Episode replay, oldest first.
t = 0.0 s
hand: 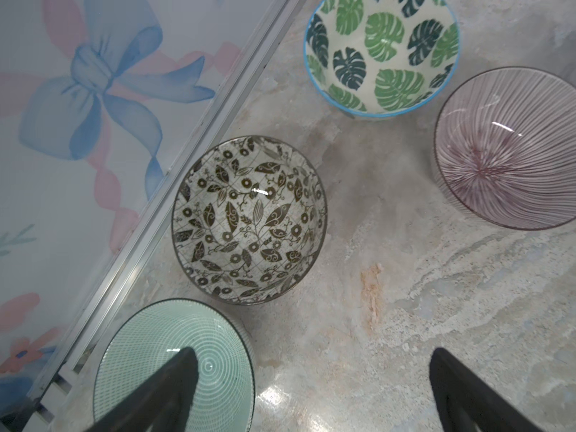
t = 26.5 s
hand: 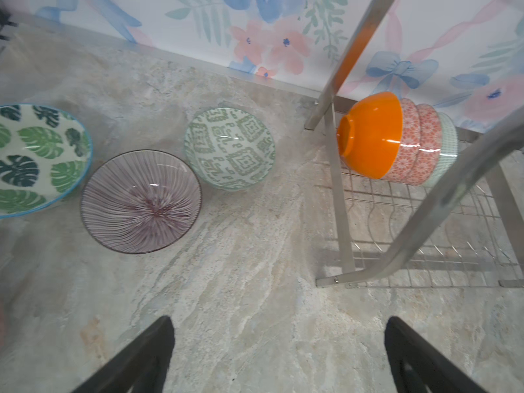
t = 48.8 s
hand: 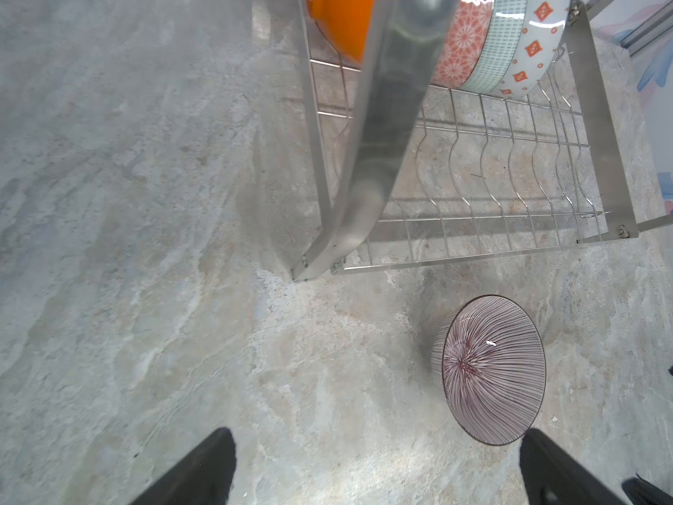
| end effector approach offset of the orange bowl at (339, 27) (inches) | 7.8 |
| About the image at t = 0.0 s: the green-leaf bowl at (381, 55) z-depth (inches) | 9.3 |
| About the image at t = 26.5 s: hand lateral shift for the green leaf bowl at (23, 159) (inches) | left: 11.7 |
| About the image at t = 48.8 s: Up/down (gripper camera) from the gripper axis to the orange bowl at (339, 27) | up |
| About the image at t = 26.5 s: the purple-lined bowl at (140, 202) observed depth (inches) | 10.9 |
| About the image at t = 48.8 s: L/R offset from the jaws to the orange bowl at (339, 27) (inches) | left: 1.0 |
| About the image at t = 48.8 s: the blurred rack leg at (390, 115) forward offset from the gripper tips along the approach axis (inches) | 1.7 |
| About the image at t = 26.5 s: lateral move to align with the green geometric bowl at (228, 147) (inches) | left: 3.1 |
